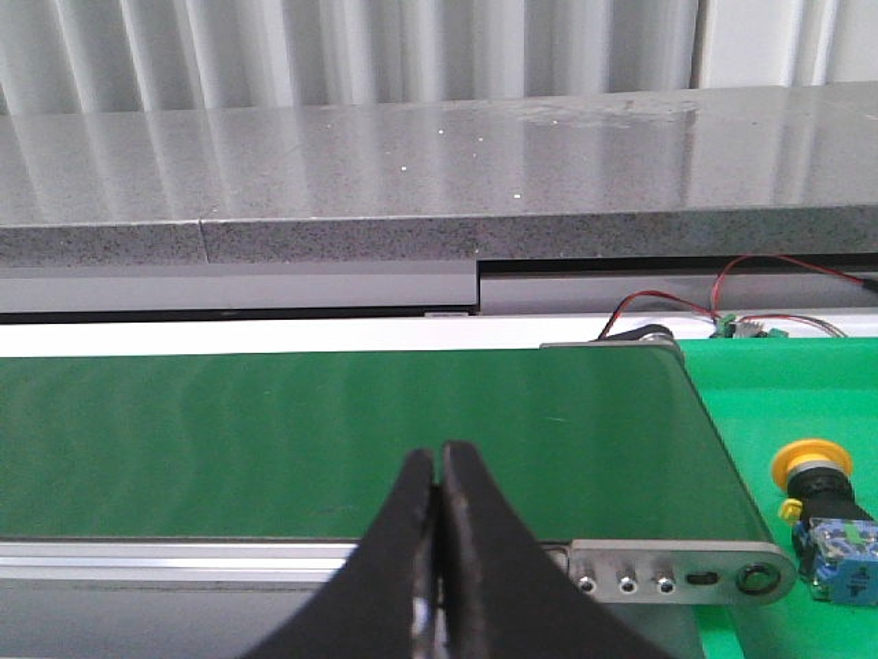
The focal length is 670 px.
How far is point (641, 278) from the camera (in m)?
0.56
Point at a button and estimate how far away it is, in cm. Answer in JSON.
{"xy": [819, 515], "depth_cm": 31.6}
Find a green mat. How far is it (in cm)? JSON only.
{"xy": [811, 398], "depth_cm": 44.5}
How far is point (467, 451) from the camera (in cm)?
10.9
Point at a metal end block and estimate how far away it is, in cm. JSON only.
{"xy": [667, 581], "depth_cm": 24.8}
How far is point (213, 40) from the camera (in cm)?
99.6
